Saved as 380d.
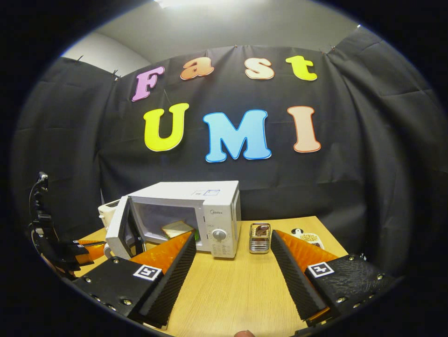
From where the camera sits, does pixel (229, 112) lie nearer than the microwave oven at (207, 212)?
Nope

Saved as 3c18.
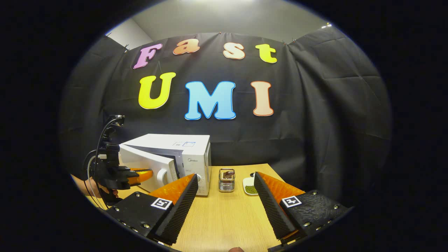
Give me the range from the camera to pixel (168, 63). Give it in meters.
Roughly 0.658m

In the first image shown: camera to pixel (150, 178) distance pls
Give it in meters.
Roughly 0.842m

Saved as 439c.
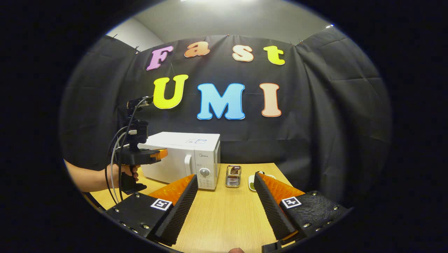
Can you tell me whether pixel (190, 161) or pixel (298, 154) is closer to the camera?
Pixel (190, 161)

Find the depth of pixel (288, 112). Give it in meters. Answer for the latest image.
Roughly 0.763m

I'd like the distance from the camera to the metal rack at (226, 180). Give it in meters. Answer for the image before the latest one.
Roughly 0.435m

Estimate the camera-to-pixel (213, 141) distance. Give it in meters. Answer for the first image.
Roughly 0.769m

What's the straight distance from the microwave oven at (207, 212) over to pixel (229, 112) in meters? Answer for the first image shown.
Roughly 0.602m

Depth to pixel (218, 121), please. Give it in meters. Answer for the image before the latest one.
Roughly 0.729m

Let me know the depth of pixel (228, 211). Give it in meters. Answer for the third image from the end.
Roughly 0.389m

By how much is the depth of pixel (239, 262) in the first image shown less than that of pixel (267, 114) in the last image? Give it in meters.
0.381m

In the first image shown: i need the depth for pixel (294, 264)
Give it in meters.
Roughly 0.074m

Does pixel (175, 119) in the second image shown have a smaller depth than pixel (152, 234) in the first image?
Nope

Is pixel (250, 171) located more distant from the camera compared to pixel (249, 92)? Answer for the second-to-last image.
Nope

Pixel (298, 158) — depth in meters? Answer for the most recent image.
Roughly 0.764m

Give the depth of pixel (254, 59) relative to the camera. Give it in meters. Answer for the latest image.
Roughly 0.745m

